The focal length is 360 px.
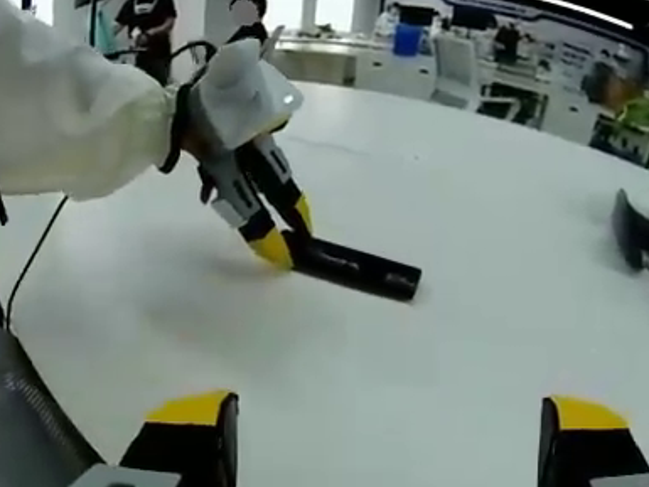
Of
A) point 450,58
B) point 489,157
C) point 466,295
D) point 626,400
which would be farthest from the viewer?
point 450,58

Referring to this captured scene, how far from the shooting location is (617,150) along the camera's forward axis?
2.329m

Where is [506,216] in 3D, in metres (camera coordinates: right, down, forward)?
(0.250, -0.036, 0.444)

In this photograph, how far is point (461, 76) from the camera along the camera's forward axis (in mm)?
1788

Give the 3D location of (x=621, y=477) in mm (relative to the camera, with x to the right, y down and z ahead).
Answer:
(72, 64, 52)

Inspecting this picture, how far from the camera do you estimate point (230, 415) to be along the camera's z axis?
11.4cm

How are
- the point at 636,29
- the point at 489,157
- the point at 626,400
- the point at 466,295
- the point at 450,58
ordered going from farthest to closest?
the point at 636,29
the point at 450,58
the point at 489,157
the point at 466,295
the point at 626,400

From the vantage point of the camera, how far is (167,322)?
0.930ft

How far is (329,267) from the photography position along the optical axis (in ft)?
1.109

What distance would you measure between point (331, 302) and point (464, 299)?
125mm

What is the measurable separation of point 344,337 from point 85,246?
33.0 cm

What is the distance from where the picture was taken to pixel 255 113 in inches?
9.52

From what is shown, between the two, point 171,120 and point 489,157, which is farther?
point 489,157

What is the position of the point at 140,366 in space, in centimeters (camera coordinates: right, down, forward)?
(-14.8, 9.6, 24.2)

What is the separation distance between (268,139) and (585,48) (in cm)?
536.1

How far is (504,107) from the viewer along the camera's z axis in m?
1.854

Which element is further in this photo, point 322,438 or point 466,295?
point 466,295

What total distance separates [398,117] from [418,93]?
5.843ft

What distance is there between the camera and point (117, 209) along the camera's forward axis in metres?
0.439

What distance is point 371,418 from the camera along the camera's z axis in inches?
8.56

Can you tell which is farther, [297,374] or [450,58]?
[450,58]

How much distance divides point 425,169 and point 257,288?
37.7 centimetres

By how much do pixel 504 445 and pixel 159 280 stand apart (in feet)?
1.078
